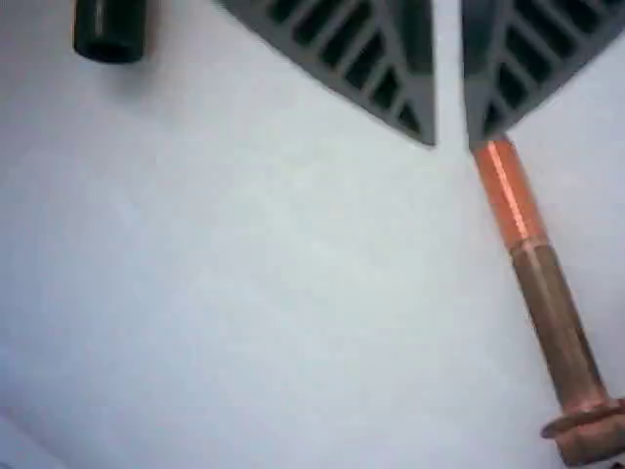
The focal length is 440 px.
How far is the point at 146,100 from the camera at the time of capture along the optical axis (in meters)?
0.191

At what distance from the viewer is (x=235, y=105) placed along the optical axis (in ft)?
0.654

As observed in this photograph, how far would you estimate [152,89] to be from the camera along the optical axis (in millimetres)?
191

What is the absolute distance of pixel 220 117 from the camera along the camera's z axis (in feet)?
0.653

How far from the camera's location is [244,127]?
20.1cm

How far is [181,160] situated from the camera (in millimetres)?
198

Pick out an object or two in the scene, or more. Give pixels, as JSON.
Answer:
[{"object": "copper bolt", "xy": [536, 283]}]

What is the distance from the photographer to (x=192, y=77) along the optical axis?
7.68 inches
